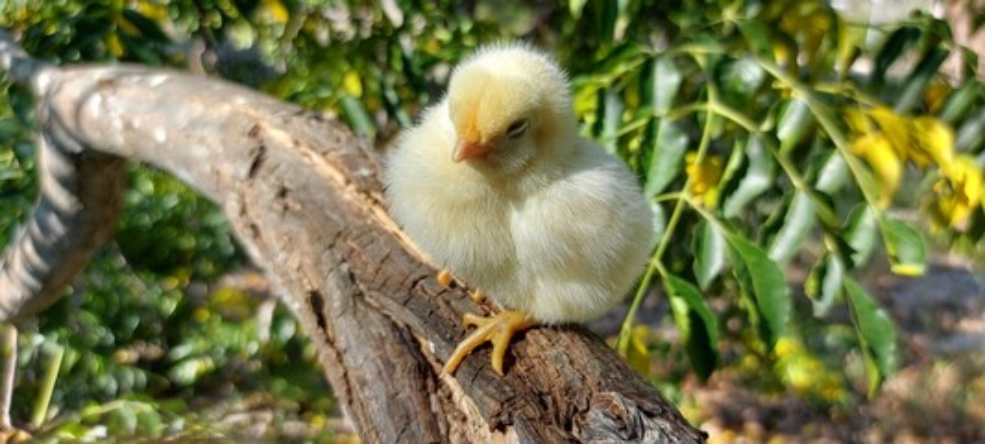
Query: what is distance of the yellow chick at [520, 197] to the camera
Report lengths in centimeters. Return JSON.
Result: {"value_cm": 46.6}
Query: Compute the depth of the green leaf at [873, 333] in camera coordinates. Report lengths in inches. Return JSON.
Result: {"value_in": 19.5}
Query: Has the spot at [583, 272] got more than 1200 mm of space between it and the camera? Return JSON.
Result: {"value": false}
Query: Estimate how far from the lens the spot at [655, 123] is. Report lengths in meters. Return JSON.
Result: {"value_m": 0.534}
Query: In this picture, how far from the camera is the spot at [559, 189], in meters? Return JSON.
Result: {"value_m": 0.465}
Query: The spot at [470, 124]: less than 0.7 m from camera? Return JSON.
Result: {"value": true}
